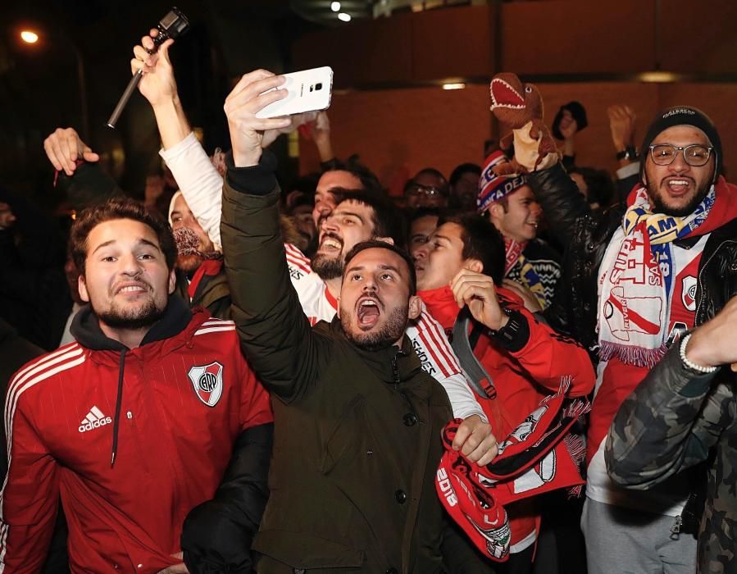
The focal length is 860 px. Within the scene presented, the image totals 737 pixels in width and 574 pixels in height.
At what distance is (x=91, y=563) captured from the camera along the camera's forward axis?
2.69 m

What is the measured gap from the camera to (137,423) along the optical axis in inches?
104

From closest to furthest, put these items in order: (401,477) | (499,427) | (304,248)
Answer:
(401,477)
(499,427)
(304,248)

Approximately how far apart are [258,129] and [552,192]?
2.04 m

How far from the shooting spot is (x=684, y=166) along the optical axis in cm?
321

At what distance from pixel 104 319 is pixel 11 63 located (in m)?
7.71

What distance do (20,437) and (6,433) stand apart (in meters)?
0.16

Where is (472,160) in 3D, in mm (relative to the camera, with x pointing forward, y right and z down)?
(9609, 1158, -1409)

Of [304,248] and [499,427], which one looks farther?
[304,248]

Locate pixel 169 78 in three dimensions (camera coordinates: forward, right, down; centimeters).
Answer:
(329, -76, -80)

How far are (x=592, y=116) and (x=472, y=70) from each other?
4.68 ft

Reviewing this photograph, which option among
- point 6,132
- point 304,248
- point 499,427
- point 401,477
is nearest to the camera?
point 401,477

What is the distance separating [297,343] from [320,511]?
50cm

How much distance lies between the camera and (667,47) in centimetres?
848

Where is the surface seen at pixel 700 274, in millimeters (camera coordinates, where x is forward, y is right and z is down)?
(3031, 1165, -45)

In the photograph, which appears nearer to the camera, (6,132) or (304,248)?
(304,248)

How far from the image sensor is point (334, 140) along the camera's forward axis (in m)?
10.3

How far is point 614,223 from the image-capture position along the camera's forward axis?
3.49 meters

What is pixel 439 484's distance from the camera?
8.51 feet

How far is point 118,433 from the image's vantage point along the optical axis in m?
2.64

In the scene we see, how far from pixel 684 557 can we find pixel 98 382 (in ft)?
6.92

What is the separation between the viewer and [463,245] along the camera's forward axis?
3.80m

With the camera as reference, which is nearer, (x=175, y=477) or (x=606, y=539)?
(x=175, y=477)
